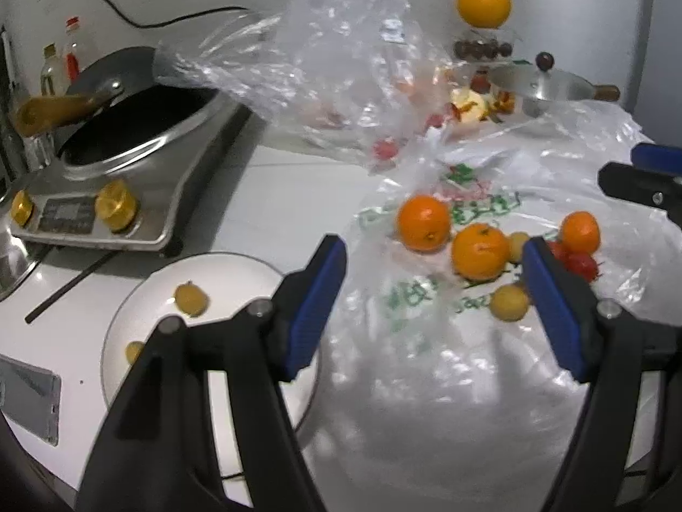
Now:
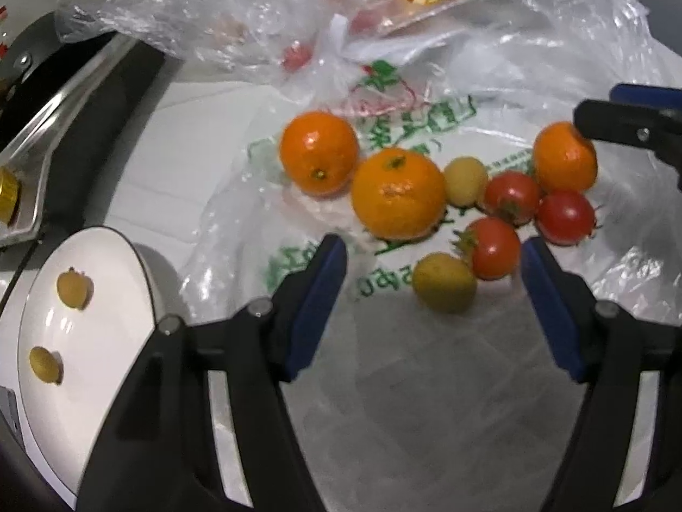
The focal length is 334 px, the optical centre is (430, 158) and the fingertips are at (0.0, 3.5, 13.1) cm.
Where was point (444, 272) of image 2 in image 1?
[511, 294]
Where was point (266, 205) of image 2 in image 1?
[381, 255]
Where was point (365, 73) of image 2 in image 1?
[449, 171]
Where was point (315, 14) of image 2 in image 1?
[404, 117]
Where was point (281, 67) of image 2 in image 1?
[372, 154]
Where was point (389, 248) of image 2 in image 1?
[471, 285]
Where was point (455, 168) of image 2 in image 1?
[514, 238]
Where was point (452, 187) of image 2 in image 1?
[512, 249]
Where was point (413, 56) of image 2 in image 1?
[484, 162]
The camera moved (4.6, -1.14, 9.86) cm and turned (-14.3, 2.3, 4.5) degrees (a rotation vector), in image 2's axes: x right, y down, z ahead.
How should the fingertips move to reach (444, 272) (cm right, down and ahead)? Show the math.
In image 1: (511, 294)
Lens distortion: too large to triangulate
Depth by eye ≈ 12.6 cm
Right of the camera ≈ 0.5 cm
Down from the camera ≈ 4.5 cm
Offset = (right, down, depth) − fingertips = (0.5, 4.5, 12.6) − (0.0, 3.5, 13.1) = (0.5, 1.0, -0.5) cm
Would closing now pinch that exact spot? yes
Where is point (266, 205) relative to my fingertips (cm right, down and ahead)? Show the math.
In image 1: (381, 255)
Lens distortion: too large to triangulate
Depth by eye ≈ 16.7 cm
Right of the camera ≈ -9.1 cm
Down from the camera ≈ 2.6 cm
Offset = (right, down, depth) − fingertips = (-9.1, 2.6, 16.7) − (0.0, 3.5, 13.1) = (-9.1, -0.9, 3.6) cm
Would closing now pinch that exact spot? no
